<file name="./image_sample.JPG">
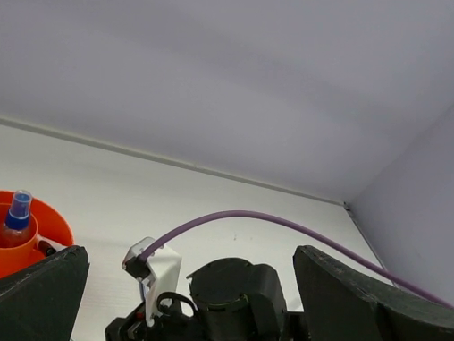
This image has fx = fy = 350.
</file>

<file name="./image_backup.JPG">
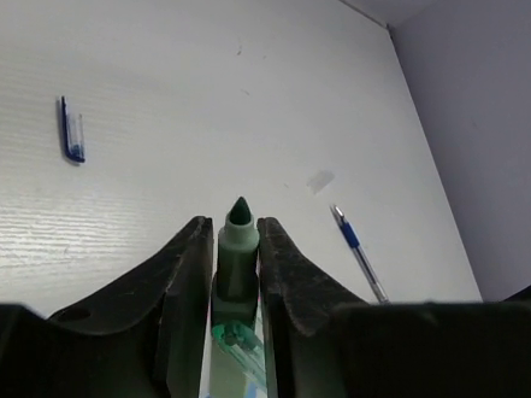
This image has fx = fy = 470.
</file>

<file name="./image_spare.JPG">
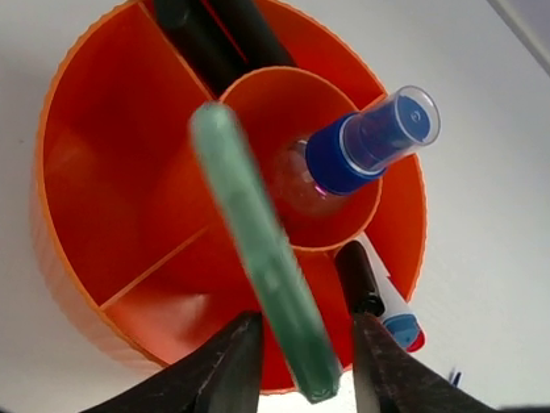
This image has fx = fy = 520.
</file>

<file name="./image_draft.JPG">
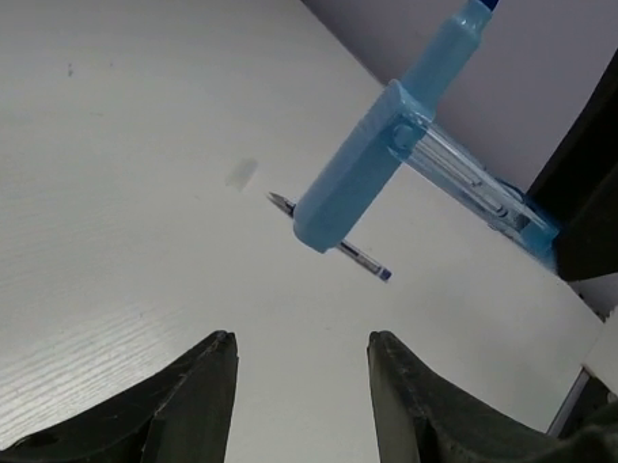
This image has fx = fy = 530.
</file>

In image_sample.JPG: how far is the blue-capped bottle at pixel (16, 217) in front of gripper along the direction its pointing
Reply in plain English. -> The blue-capped bottle at pixel (16, 217) is 135 millimeters ahead.
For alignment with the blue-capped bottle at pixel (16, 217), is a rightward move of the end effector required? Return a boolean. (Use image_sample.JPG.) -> False
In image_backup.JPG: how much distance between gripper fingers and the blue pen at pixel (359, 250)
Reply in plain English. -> I estimate 410 millimeters.
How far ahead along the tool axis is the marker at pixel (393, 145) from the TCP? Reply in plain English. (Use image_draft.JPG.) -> That'd be 29 millimeters.
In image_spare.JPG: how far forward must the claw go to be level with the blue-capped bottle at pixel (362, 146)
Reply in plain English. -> Roughly 38 millimeters.
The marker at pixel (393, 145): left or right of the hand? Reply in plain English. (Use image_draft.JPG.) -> Right, judging by the image.
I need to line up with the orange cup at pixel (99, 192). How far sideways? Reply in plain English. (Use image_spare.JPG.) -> Roughly 98 millimeters left.
